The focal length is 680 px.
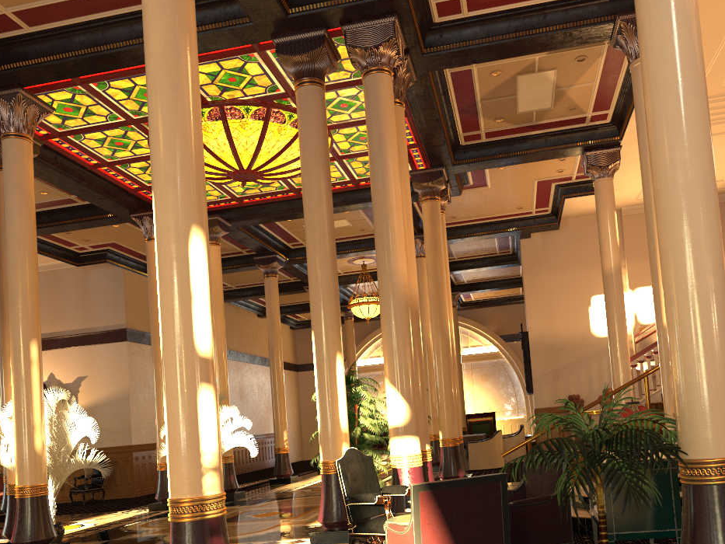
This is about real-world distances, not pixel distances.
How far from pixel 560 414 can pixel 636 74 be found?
10.7 metres

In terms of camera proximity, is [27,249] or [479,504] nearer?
[479,504]

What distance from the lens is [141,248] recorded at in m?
17.6

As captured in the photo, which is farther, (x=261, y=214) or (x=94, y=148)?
(x=261, y=214)

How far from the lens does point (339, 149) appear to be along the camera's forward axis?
41.0 ft

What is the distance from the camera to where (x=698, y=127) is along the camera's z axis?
13.0ft

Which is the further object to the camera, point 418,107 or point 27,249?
point 418,107

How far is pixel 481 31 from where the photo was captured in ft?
29.4

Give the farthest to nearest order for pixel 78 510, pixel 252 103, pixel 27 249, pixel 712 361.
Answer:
pixel 78 510 > pixel 252 103 > pixel 27 249 > pixel 712 361

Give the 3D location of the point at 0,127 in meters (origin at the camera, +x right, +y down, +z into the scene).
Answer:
(-4.61, -1.78, 9.34)

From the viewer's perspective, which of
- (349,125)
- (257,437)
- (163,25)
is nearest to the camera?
(163,25)

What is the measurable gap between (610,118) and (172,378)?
993cm

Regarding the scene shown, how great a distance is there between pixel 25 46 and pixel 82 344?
423 inches

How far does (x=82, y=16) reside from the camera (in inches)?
334

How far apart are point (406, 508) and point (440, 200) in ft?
25.2

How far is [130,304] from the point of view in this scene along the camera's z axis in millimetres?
18241

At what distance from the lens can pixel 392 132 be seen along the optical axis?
8.17m

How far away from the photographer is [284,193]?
1430 centimetres

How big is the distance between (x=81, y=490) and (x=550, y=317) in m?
12.4

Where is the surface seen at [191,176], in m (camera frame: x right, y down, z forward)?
(-1.13, -0.62, 4.73)

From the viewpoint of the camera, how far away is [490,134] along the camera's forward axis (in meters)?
12.4

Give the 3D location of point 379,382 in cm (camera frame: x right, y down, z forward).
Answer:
(82, 488, 2959)

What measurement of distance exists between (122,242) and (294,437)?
578 inches
